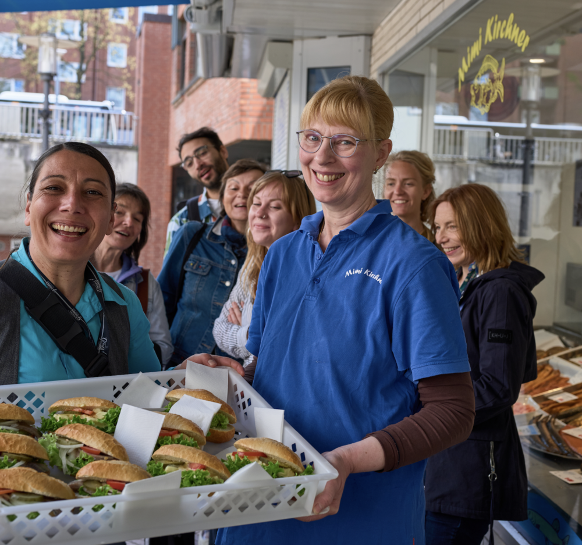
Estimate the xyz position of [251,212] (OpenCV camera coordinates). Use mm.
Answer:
(-239, -360, 3475)

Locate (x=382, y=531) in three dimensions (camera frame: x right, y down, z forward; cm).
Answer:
(27, 78, 174)

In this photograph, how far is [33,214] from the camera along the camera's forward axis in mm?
2135

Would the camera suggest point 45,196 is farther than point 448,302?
Yes

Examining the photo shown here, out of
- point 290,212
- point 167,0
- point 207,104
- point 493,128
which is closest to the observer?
point 290,212

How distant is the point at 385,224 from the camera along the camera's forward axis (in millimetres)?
1845

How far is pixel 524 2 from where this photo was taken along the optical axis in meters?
4.29

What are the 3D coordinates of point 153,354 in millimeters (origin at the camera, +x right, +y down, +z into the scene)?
(-606, 361, 2549)

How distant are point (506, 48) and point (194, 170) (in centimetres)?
286

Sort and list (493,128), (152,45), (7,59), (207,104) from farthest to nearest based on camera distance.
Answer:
(7,59) > (152,45) > (207,104) > (493,128)

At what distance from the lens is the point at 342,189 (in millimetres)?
1871

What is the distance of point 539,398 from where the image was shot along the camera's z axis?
4.46 meters

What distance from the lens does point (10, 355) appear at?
200 cm

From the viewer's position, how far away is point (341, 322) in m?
1.75

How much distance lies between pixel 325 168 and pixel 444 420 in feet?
2.77

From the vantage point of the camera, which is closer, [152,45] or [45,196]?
[45,196]

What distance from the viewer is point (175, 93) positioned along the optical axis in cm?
2108

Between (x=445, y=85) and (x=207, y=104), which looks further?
(x=207, y=104)

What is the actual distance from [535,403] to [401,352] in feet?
11.0

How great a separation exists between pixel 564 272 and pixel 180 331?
3008 millimetres

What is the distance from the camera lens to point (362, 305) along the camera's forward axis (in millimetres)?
1728

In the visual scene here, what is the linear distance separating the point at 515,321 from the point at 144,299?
7.20 feet

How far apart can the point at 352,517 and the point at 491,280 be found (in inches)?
62.1
